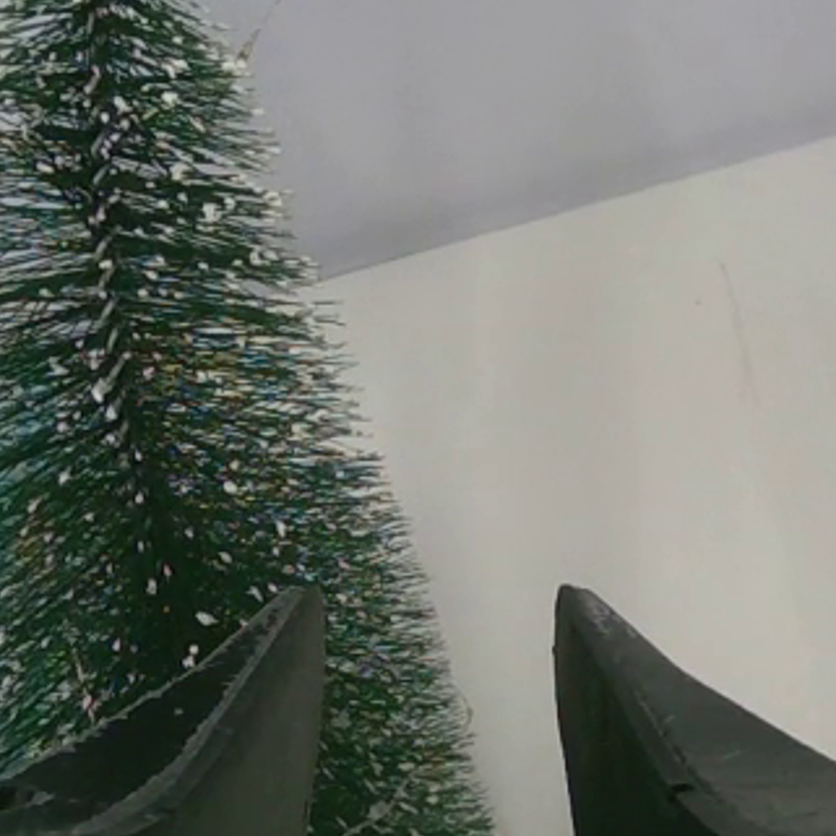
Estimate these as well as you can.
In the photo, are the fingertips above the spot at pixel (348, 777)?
yes

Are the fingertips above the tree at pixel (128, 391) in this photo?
no

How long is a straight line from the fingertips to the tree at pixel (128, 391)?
2.6 inches

